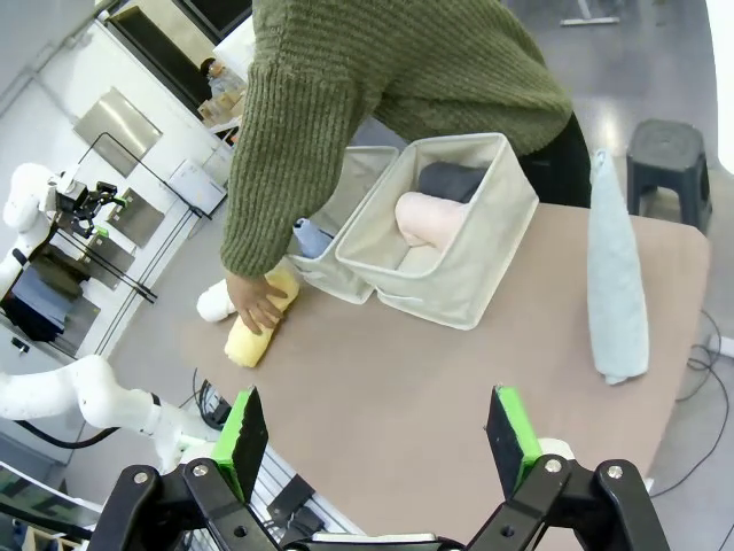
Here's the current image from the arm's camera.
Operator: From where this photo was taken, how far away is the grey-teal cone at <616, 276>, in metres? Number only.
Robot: 0.412
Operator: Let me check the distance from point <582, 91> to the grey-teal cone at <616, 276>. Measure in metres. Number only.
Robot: 2.213
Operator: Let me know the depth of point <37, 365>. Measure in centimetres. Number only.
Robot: 317.3
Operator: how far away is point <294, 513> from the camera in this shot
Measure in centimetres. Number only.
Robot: 75.6
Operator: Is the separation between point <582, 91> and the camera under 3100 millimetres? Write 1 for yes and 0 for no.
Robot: 1
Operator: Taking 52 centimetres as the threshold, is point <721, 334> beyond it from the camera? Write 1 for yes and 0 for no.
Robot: 1
